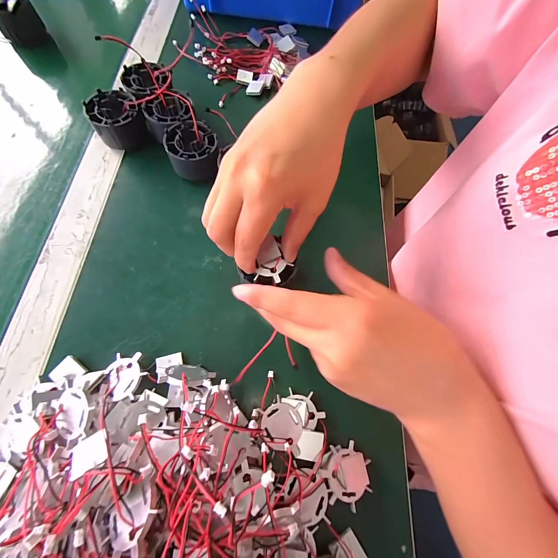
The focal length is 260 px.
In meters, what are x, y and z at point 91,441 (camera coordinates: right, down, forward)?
(-0.116, 0.100, 0.161)

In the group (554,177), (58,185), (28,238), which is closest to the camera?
(554,177)

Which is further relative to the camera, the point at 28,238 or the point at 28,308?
the point at 28,238

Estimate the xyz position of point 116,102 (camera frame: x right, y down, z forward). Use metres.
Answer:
(-0.170, -0.186, 0.273)

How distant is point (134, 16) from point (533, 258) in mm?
1232

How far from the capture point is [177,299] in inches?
9.45

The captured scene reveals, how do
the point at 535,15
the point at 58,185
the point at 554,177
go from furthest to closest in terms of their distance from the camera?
1. the point at 58,185
2. the point at 535,15
3. the point at 554,177

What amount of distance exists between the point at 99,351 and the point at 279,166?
0.688ft

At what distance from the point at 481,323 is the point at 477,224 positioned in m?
0.07

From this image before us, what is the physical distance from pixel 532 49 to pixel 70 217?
40.7 cm

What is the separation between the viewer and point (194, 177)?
0.28 meters

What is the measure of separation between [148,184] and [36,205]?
11.0 cm

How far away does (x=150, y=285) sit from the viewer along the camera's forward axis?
244mm

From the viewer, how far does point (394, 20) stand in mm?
212

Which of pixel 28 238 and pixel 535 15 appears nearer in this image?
pixel 535 15

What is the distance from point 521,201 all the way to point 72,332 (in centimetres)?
34.4

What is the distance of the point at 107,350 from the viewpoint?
220 mm

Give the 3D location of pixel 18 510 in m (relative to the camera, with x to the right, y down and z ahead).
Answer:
(-0.144, 0.128, 0.143)

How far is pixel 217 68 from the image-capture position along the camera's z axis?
34.8 cm

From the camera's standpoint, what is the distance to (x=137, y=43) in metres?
0.37

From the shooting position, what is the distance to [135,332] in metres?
0.23

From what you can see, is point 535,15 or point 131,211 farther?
point 131,211

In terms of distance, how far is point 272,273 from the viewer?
21.5 centimetres
